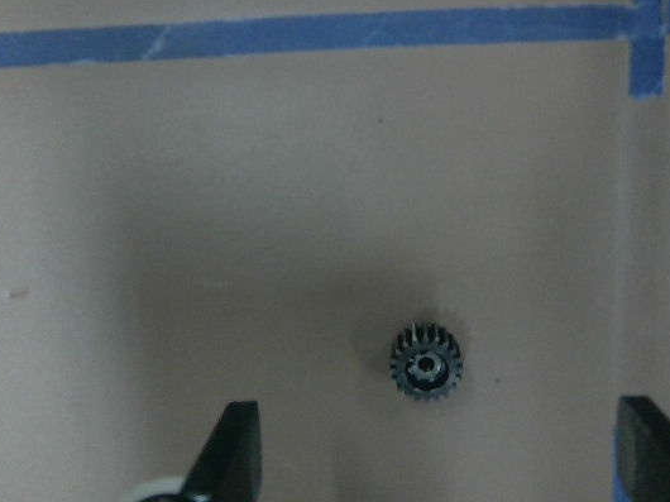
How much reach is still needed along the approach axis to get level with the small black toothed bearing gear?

1.9 centimeters

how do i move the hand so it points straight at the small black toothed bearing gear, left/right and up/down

left: 0.1 centimeters, up: 0.9 centimeters

